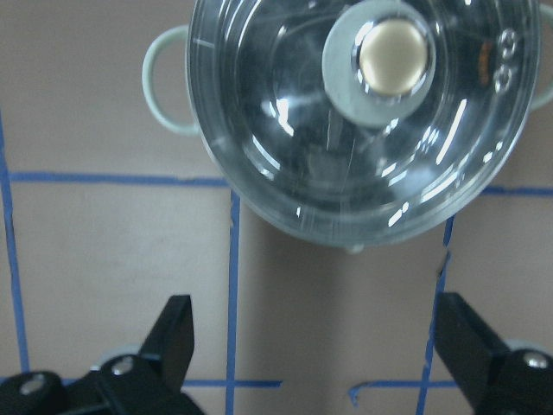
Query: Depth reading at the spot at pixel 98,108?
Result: about 16.0 in
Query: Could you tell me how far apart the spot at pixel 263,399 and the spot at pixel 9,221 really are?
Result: about 13.9 in
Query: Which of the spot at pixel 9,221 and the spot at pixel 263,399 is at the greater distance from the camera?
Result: the spot at pixel 263,399
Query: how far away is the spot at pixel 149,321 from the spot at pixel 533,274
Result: about 17.6 in
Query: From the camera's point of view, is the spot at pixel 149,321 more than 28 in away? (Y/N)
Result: N
